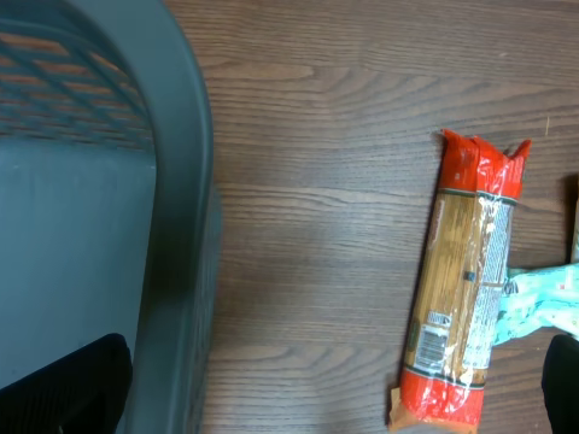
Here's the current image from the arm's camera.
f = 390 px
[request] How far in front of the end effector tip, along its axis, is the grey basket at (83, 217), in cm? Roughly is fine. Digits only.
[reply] 25
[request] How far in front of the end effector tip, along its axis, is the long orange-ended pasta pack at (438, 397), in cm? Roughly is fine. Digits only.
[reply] 19
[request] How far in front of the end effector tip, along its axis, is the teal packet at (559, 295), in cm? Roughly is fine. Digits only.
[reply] 24
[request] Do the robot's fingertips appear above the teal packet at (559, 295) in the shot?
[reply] no
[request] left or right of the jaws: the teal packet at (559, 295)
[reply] right
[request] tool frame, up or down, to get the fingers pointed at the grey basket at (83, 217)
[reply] down
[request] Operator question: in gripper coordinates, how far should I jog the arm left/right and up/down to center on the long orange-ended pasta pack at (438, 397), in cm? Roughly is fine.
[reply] right: 10 / down: 25
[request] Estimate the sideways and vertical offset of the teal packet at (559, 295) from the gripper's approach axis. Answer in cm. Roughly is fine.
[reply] right: 23 / down: 17
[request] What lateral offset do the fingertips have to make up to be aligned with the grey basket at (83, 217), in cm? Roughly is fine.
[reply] left: 23
